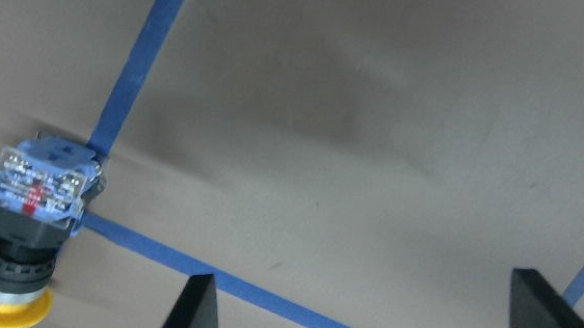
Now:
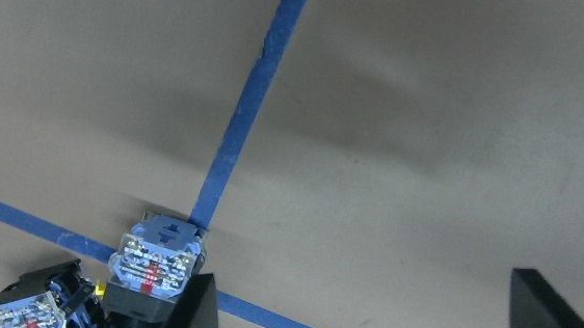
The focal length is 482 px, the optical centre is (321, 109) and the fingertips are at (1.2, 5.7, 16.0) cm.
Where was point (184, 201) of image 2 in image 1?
[83, 124]
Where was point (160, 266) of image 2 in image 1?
[45, 185]
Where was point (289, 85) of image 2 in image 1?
[205, 3]
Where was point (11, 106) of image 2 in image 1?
out of view
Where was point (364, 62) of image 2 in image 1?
out of view
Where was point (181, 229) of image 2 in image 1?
[76, 152]
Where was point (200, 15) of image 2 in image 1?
out of view
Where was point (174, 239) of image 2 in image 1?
[65, 160]
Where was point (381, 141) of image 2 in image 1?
[302, 73]
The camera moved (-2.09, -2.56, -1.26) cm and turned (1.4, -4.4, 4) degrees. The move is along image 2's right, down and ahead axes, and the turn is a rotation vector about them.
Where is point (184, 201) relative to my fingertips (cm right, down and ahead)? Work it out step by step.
Same point in image 1: (83, 124)
Lens distortion: small
Without the rotation = (83, 124) rotated by (-1.4, 4.4, -4) degrees = (129, 150)
Disparity in x = 129 − 184 = -55 px
Pixels from centre = 129 − 321 = -192 px
Depth = (focal length × move right − pixels from centre × move ahead) / disparity = (482 × (-2.09) − (-192) × (-1.26)) / (-55) = (-1007.38 − 241.92) / (-55) = -1249.3 / (-55) = 22.7 cm
Right of the camera = (x − centre x) × depth / focal length = (184 − 321) × 22.7 / 482 = -6.5 cm
Down from the camera = (y − centre y) × depth / focal length = (201 − 109) × 22.7 / 482 = 4.3 cm
Offset = (right, down, depth) − fingertips = (-6.5, 4.3, 22.7) − (1.2, 5.7, 16.0) = (-7.7, -1.4, 6.7) cm
Between the fingers? no
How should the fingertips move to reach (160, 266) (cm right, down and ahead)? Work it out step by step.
Same point in image 1: (45, 185)
Lens distortion: small
Without the rotation = (45, 185) rotated by (-1.4, 4.4, -4) degrees = (97, 211)
Disparity in x = 97 − 160 = -63 px
Pixels from centre = 97 − 321 = -224 px
Depth = (focal length × move right − pixels from centre × move ahead) / disparity = (482 × (-2.09) − (-224) × (-1.26)) / (-63) = (-1007.38 − 282.24) / (-63) = -1289.62 / (-63) = 20.5 cm
Right of the camera = (x − centre x) × depth / focal length = (160 − 321) × 20.5 / 482 = -6.8 cm
Down from the camera = (y − centre y) × depth / focal length = (266 − 109) × 20.5 / 482 = 6.7 cm
Offset = (right, down, depth) − fingertips = (-6.8, 6.7, 20.5) − (1.2, 5.7, 16.0) = (-8.0, 1.0, 4.5) cm
Between the fingers? no
